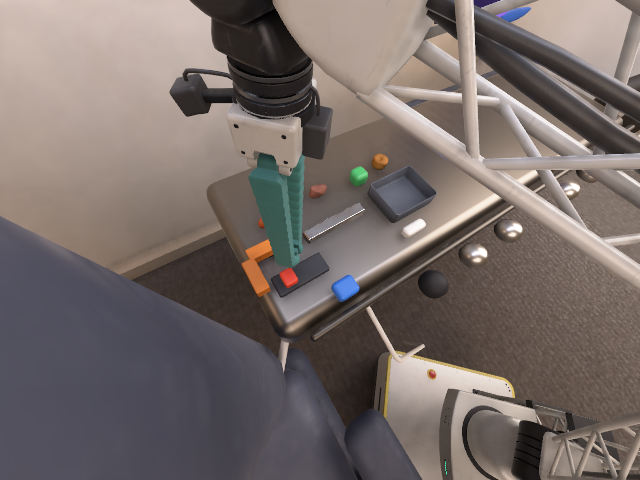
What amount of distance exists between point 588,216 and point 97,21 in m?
3.446

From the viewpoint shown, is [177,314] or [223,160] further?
[223,160]

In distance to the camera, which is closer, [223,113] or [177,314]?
[177,314]

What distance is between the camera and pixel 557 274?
1862 mm

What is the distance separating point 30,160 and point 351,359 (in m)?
1.752

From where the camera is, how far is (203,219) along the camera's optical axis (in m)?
1.642

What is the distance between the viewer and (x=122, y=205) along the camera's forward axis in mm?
1234

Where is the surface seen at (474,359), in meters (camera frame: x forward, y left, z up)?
(1.535, -0.995, -0.769)

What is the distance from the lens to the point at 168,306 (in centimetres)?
15.2

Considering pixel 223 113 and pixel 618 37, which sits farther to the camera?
pixel 618 37

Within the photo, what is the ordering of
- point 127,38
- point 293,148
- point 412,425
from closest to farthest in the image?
point 293,148
point 127,38
point 412,425

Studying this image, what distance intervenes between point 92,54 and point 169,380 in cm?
115.3

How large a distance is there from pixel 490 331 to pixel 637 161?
1969mm

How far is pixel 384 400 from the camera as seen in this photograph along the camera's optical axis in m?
1.163

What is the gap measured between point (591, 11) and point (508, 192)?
2289 mm

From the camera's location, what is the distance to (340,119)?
5.244ft

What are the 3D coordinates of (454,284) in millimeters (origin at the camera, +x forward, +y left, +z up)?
(1763, -994, -329)

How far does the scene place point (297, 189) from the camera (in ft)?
1.111

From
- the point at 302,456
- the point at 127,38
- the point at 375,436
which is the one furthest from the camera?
the point at 127,38

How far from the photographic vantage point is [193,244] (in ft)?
5.473

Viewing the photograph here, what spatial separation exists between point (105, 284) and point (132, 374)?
48 mm

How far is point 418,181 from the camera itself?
0.692 meters

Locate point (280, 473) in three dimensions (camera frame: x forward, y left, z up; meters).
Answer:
(0.589, 0.097, -0.576)
